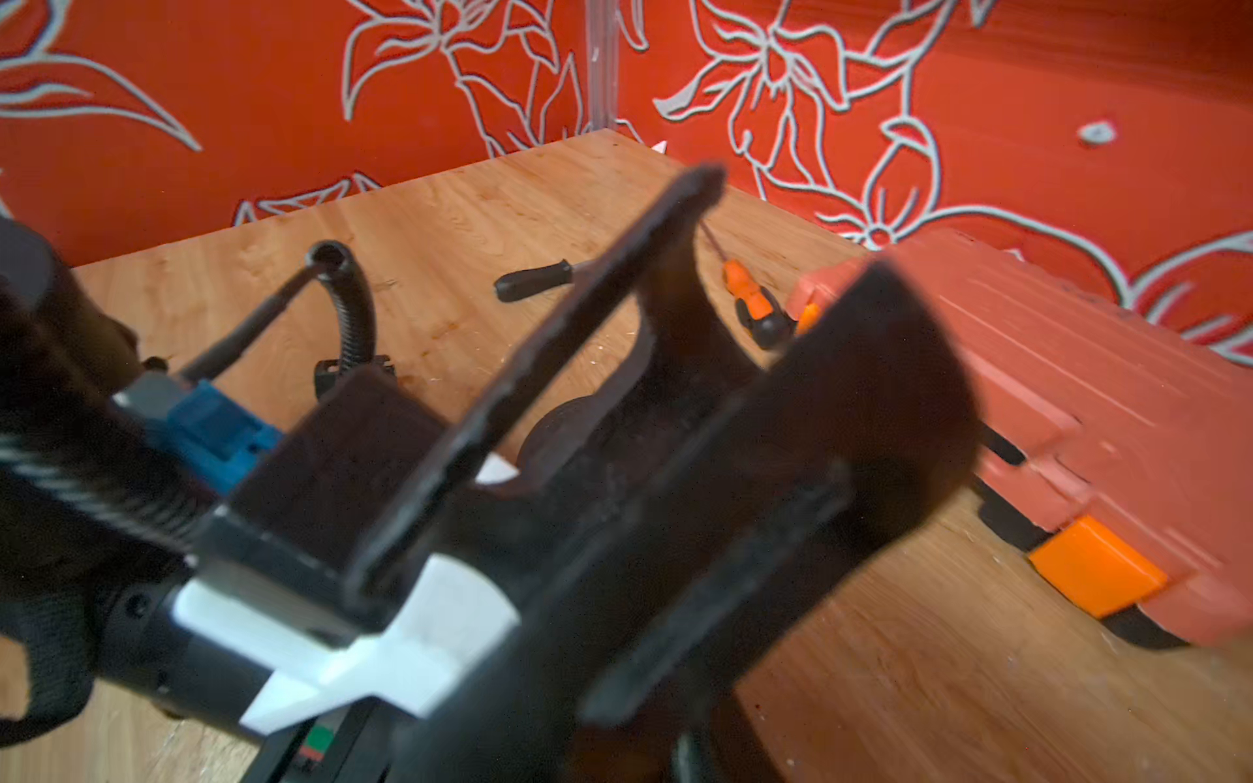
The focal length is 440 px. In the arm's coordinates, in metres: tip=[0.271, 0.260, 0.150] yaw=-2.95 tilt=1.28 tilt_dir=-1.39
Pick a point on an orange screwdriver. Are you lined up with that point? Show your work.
Orange screwdriver: at (759, 311)
Where the gripper would land if lowered straight down: (607, 757)
Error right in the image ~ 0.119 m
Error up in the image ~ 0.264 m
Image right, in the arm's axes = (cos(yaw), sin(yaw)) = (cos(-2.95), sin(-2.95)) = (-0.982, -0.190)
Image up, in the arm's axes = (-sin(yaw), cos(yaw)) = (0.190, -0.982)
Move = error right * image right + error up * image up = 0.119 * (-0.982, -0.190) + 0.264 * (0.190, -0.982) = (-0.067, -0.282) m
Goal = tip + move = (0.271, 0.260) + (-0.067, -0.282) = (0.204, -0.022) m
Length of the move = sqrt((-0.067)**2 + (-0.282)**2) = 0.290 m
Lined up (within 0.02 m)? 0.290 >= 0.02, so no
